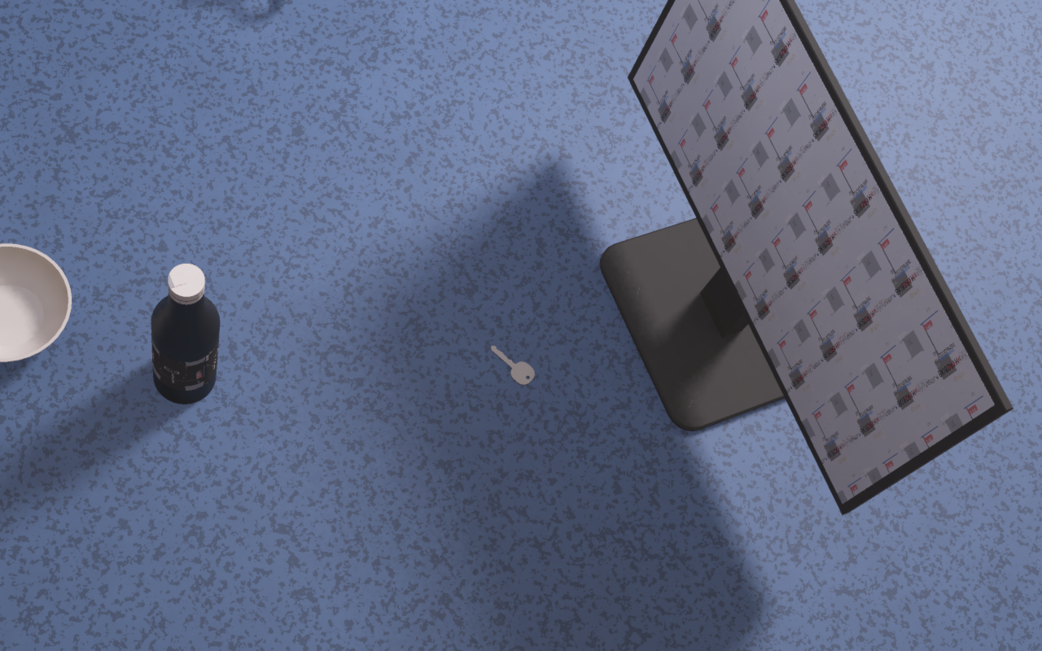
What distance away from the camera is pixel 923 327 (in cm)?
121.6

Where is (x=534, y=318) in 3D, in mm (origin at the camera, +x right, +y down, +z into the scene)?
(14, -7, 1547)

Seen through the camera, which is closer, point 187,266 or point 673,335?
point 187,266

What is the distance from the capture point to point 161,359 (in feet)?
4.401

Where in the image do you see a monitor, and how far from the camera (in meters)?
(790, 258), 1.376 meters

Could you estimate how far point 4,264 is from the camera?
1430mm

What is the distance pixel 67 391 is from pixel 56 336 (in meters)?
0.057

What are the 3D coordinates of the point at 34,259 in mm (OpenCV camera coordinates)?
(-467, -63, 1427)

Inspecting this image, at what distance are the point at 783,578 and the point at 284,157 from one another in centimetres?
67.1

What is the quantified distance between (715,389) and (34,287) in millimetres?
690

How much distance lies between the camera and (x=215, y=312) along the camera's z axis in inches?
51.89

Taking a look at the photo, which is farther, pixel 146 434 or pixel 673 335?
pixel 673 335

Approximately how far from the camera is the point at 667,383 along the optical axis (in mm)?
1541

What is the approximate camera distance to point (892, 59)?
5.824 feet

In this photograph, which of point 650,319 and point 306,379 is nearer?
point 306,379

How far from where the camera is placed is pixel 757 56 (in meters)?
1.323

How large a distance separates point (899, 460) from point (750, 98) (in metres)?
0.351

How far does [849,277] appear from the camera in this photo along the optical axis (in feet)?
4.248
